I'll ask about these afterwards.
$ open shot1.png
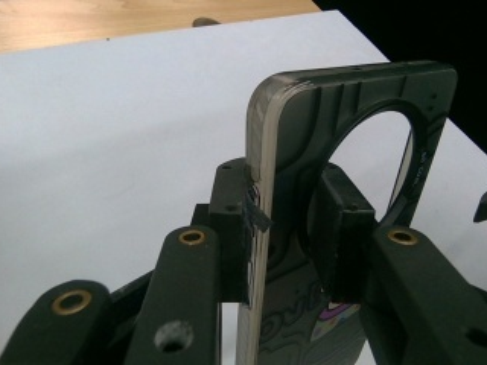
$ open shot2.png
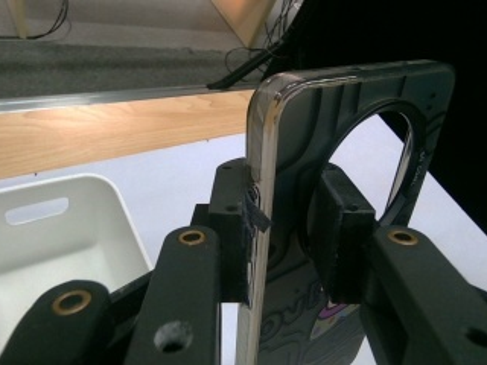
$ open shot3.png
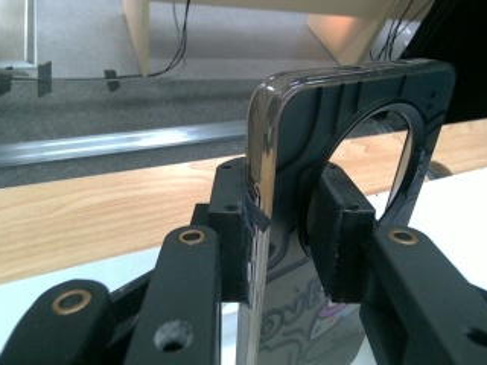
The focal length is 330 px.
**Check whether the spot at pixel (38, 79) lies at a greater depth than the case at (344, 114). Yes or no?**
Yes

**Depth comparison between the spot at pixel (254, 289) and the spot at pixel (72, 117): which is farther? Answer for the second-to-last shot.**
The spot at pixel (72, 117)

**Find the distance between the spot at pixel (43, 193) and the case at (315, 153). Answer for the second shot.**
212 millimeters

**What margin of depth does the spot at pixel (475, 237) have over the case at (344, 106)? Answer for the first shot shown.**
290 millimeters

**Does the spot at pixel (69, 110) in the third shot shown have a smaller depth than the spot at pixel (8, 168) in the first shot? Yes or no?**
No

